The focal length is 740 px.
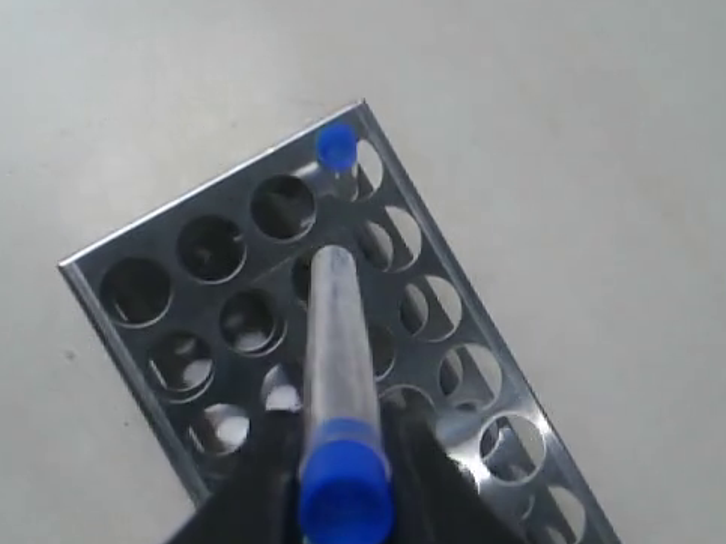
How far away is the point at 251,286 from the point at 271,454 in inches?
5.19

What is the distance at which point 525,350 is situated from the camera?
0.335 metres

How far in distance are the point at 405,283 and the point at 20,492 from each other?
0.569ft

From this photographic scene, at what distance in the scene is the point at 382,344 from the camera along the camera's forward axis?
0.237 meters

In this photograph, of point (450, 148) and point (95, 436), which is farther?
point (450, 148)

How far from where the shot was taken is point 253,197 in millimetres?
230

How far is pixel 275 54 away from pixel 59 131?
3.81 inches

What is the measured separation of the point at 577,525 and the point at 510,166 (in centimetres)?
16.4

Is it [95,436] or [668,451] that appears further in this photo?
[668,451]

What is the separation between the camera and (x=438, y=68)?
340 mm

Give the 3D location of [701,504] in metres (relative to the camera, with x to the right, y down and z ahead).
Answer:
(0.154, 0.106, 0.345)

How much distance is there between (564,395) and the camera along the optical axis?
0.337m

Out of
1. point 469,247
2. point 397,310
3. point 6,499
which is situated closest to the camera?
point 397,310

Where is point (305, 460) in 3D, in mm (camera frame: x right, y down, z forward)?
(-8, 25, 100)

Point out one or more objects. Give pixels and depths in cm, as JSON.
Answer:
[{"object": "seated tube", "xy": [337, 146], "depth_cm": 20.3}]

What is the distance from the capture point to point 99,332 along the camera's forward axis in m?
0.216

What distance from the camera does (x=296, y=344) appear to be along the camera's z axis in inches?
8.99

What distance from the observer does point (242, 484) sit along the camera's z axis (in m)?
0.090
